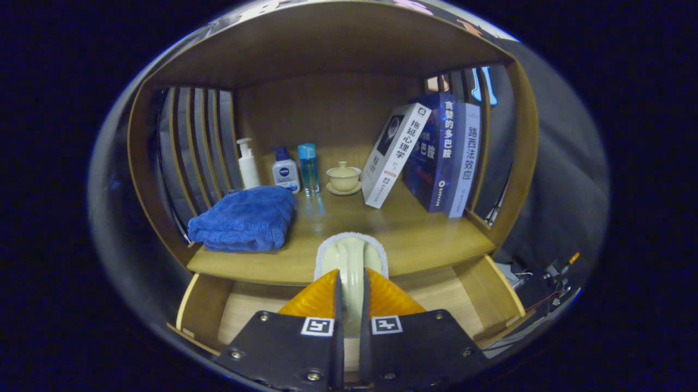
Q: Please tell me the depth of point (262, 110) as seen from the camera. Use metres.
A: 0.373 m
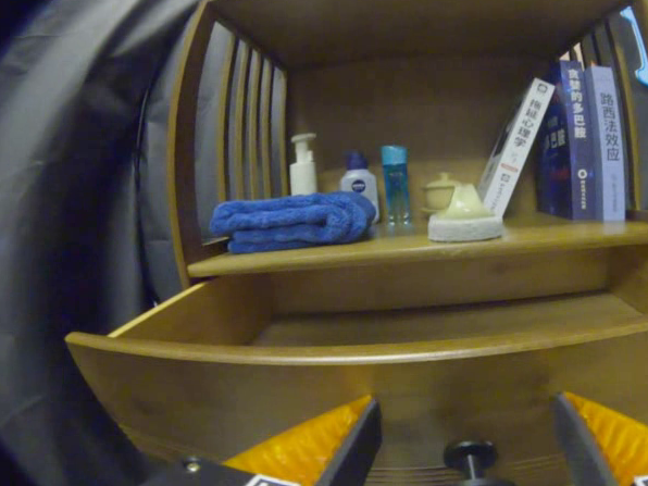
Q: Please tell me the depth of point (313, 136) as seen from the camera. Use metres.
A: 0.586 m
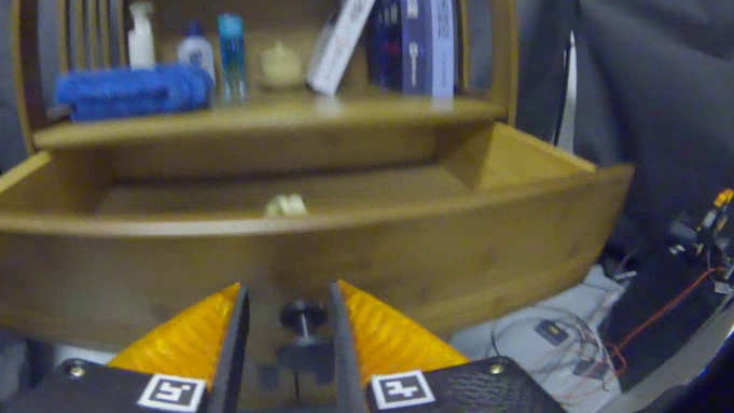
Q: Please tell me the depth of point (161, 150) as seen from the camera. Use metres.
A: 0.415 m
